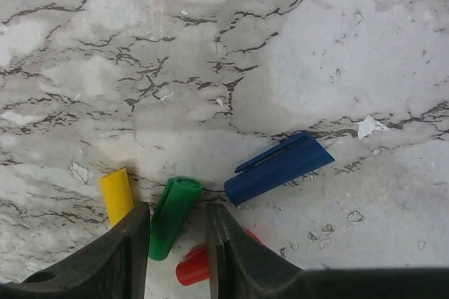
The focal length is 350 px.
- distance from camera to the red cap at [194, 264] (cm): 15.4
- nearest pick (the yellow cap at [117, 196], the blue cap at [279, 167]): blue cap
- the blue cap at [279, 167] width (cm): 1.4
- the blue cap at [279, 167] actual length (cm): 4.0
- the green cap at [175, 213] distance from the yellow cap at [117, 196] (cm): 2.6
- 3D dist the red cap at [194, 264] to the blue cap at [279, 167] (cm): 5.9
